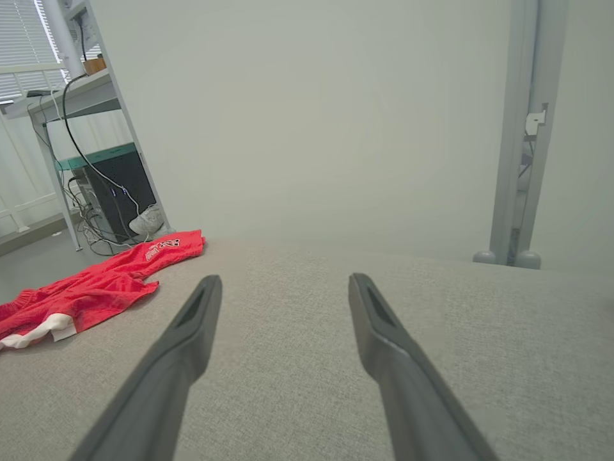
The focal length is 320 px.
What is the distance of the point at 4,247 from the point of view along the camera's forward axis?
67.20 inches

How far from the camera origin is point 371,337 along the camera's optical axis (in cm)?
8.0

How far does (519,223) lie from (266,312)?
51.7 centimetres

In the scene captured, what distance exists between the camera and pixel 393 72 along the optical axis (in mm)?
582

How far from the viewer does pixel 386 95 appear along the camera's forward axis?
603mm

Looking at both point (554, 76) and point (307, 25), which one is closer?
point (554, 76)

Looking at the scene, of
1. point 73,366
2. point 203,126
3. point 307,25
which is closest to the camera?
point 73,366

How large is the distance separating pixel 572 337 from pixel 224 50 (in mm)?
768

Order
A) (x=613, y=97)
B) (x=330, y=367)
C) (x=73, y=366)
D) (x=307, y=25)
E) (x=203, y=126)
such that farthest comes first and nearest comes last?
(x=203, y=126) > (x=307, y=25) > (x=613, y=97) > (x=73, y=366) > (x=330, y=367)

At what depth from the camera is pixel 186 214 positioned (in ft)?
3.29

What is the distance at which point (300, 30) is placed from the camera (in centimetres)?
62.4

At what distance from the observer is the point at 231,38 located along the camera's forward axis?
69.1cm

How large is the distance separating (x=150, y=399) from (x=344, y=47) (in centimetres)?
66.1

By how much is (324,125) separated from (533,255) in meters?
0.47

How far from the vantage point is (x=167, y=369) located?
2.62 inches

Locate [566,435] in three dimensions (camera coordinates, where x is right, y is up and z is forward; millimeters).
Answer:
(145, -114, 171)

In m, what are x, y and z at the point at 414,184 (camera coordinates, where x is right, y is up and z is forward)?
(0.207, 0.089, 0.639)

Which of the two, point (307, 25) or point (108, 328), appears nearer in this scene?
point (108, 328)

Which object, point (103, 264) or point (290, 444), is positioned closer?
point (290, 444)

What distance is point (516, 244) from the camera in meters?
0.61

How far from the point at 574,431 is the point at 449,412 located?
18.3 centimetres

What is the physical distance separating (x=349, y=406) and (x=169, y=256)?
37.9 centimetres

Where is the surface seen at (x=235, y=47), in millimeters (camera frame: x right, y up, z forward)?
(-154, 392, 695)
